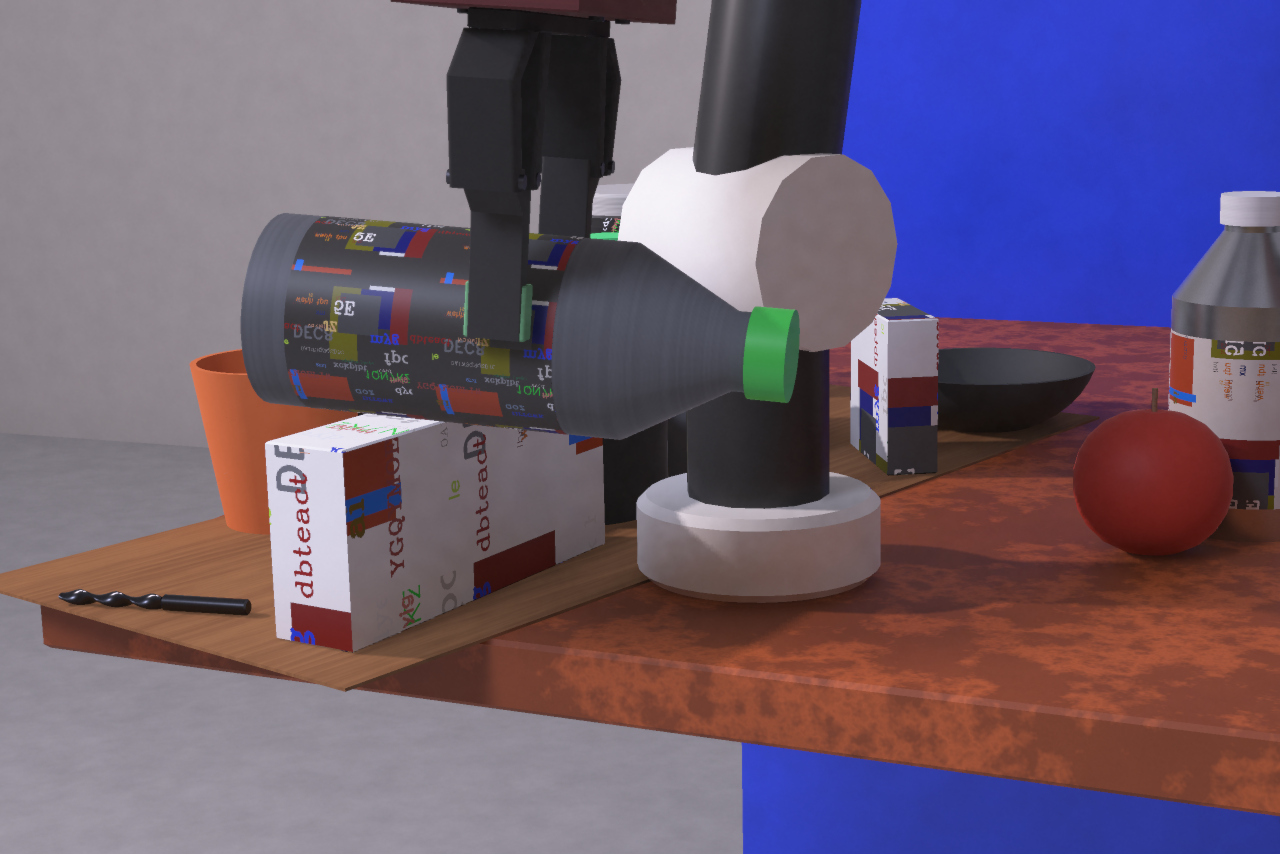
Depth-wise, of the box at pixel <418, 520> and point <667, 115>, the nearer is the box at pixel <418, 520>.
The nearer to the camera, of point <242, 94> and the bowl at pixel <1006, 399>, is the bowl at pixel <1006, 399>.
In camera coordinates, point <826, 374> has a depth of 839mm.
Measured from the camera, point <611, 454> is 942mm away.
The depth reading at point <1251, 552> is 882mm.
